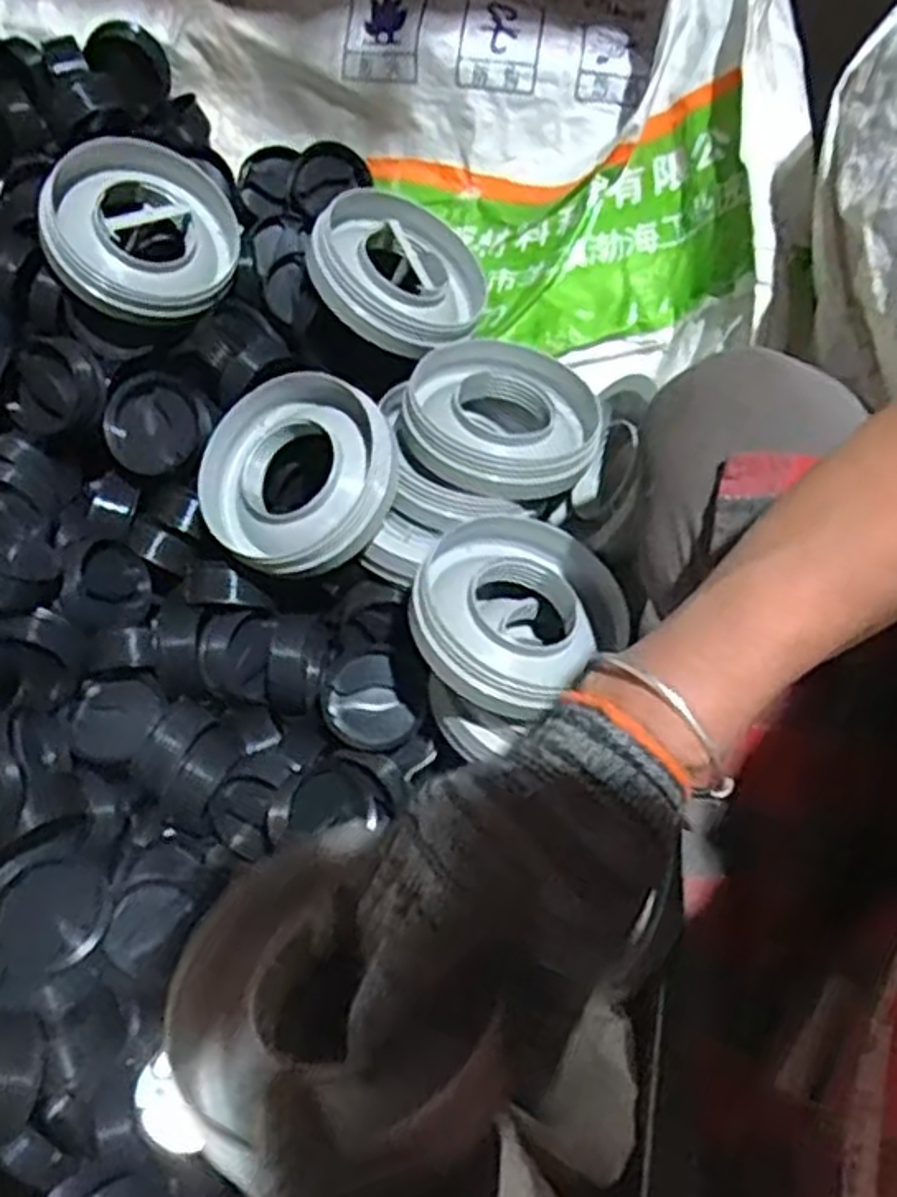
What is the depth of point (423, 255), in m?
0.682
